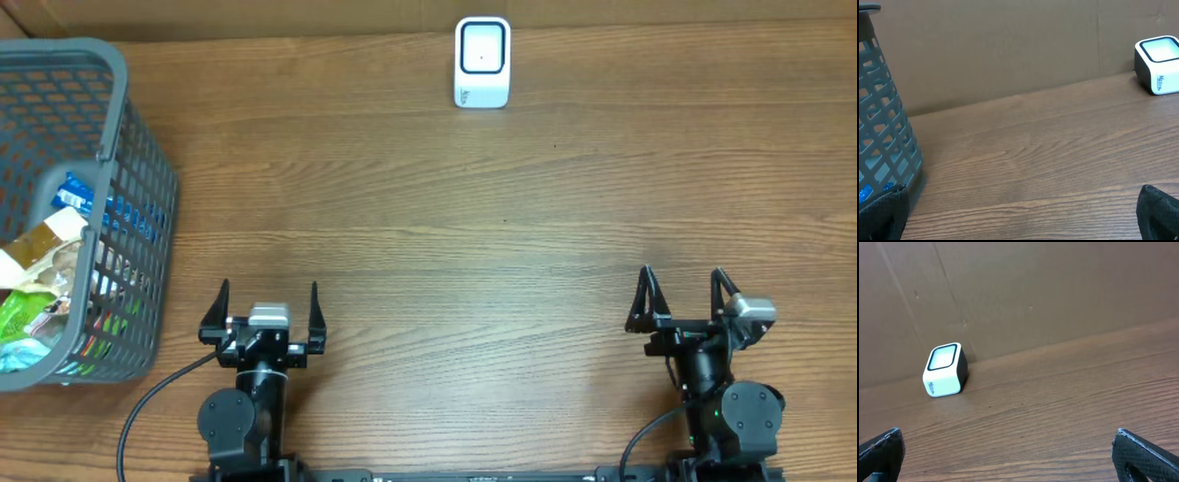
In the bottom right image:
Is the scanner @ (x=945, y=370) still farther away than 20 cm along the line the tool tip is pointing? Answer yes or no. Yes.
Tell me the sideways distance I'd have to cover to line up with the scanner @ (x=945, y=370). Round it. 15 cm to the left.
